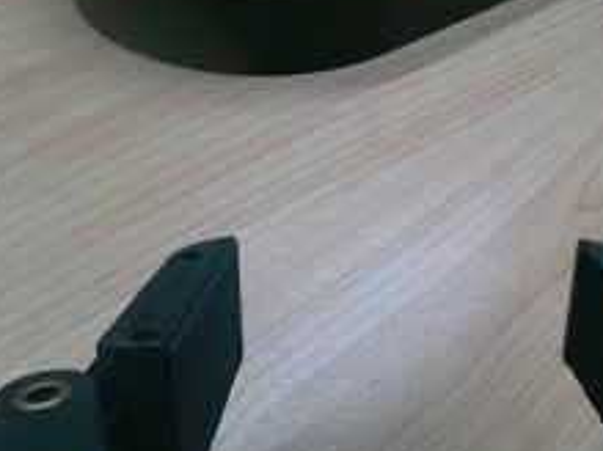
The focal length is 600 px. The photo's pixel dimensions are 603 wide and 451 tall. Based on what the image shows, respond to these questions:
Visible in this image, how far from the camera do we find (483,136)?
189 mm

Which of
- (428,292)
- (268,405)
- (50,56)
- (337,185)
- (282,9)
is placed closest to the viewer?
(268,405)

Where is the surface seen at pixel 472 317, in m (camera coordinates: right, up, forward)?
(0.041, -0.022, 0.141)

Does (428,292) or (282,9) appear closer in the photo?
(428,292)

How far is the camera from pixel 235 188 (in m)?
0.17

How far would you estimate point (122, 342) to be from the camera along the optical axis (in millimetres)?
69

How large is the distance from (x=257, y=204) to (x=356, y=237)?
0.03 m

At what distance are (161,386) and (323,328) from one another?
2.86 inches

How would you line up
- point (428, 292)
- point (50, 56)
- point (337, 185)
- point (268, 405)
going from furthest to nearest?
point (50, 56), point (337, 185), point (428, 292), point (268, 405)

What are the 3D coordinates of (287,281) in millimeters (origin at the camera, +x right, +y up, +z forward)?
(-3, -14, 148)

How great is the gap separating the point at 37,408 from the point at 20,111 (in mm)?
150

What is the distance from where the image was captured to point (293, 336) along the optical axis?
0.14 metres

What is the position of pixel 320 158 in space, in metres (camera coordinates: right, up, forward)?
(0.006, 0.020, 0.180)

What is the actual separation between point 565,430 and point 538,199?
0.07m

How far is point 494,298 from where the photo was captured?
145 millimetres

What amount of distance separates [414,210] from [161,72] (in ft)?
0.33

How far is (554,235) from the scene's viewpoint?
6.29 inches

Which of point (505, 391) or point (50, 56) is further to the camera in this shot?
point (50, 56)

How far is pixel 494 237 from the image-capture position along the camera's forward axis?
15.8cm

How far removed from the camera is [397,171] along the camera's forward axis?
17.6 centimetres

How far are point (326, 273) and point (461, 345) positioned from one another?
3.7 centimetres

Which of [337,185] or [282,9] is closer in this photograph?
[337,185]

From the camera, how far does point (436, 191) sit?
0.561ft
